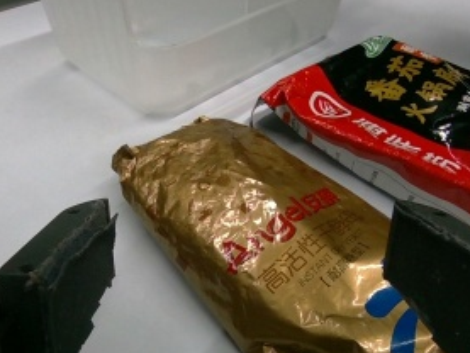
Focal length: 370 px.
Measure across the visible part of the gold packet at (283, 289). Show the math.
True size ≈ 8.5 cm
Endpoints: (229, 332), (382, 214)
Size in pixels = sqrt((382 - 229)^2 + (332 - 214)^2) = 193 px
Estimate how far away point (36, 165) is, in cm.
21.3
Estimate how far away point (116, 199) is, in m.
0.20
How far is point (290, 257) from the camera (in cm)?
14.2
